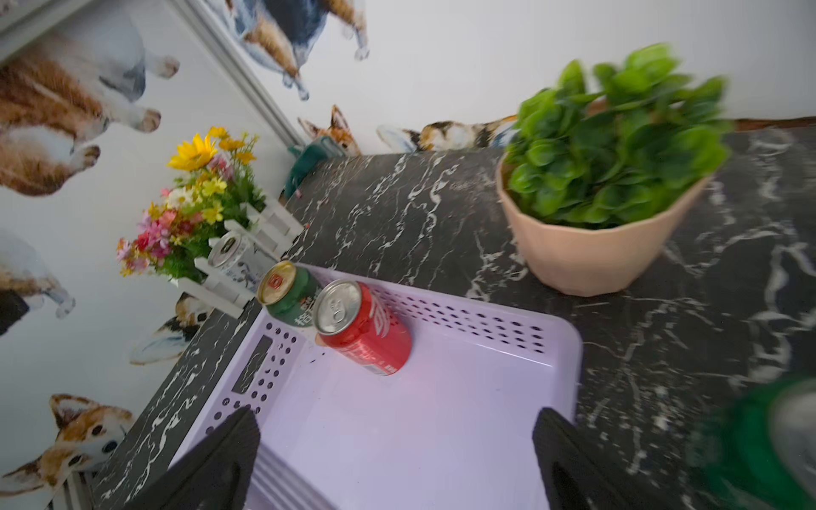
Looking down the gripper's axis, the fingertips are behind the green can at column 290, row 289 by 8.2 inches.
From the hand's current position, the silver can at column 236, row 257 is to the left.
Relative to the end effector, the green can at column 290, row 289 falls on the left.
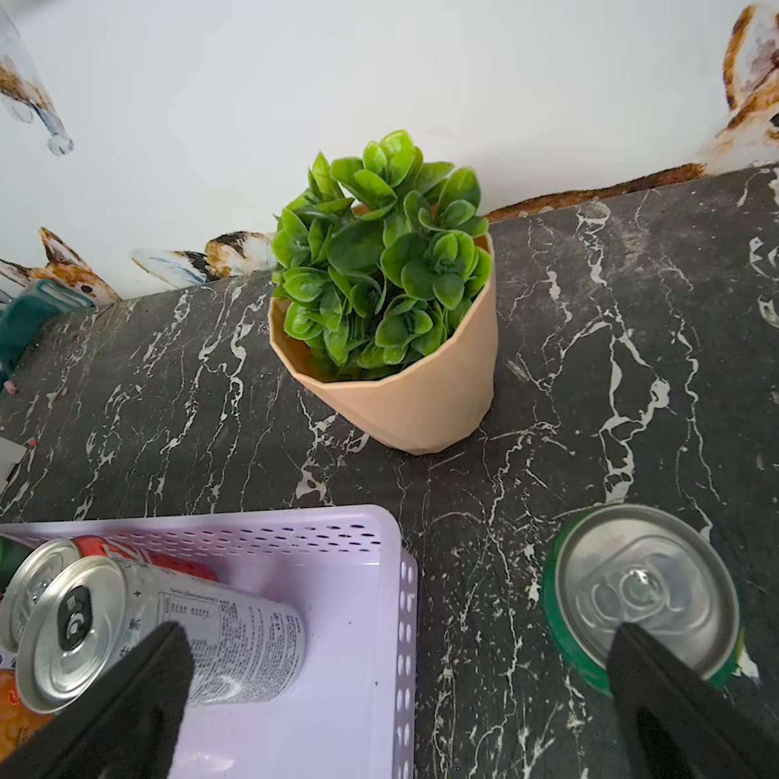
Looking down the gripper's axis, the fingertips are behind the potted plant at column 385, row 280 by 6.2 inches.
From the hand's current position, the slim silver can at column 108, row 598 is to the left.
